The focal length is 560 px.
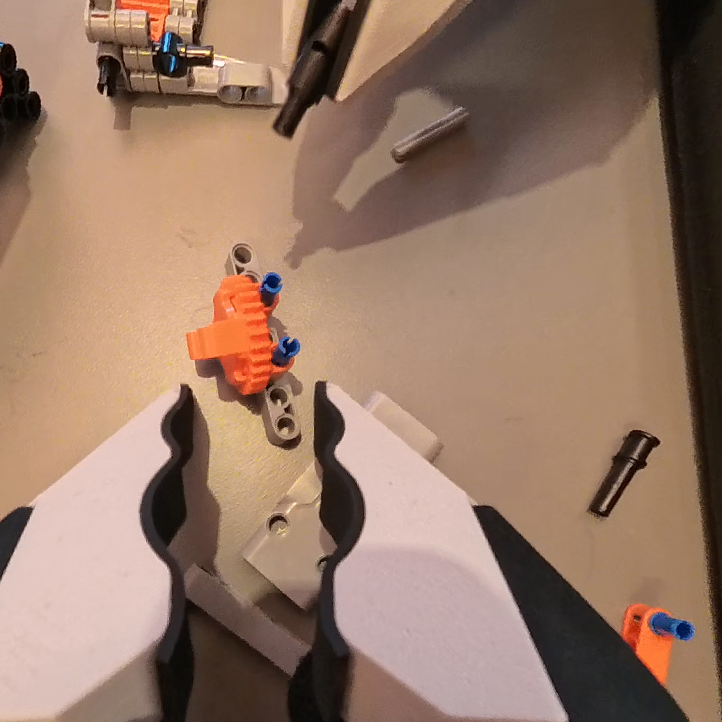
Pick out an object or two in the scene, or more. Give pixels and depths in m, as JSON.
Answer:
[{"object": "pin", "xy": [300, 92], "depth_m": 0.121}]

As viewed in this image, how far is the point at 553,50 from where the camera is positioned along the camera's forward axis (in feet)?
0.645

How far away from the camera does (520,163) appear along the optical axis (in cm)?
18.5

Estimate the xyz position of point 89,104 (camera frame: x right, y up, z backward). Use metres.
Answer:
(-0.083, 0.075, -0.168)

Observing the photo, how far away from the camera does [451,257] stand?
0.173 m

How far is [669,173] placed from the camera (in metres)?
0.191

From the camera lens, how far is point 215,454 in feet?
0.477

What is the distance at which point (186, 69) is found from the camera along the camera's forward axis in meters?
0.165

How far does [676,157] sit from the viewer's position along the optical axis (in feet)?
0.629

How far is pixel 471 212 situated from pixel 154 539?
133 mm

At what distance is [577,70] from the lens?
0.643ft

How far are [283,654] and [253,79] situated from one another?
0.156 metres

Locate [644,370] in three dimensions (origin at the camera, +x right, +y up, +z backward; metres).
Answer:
(0.074, -0.005, -0.173)
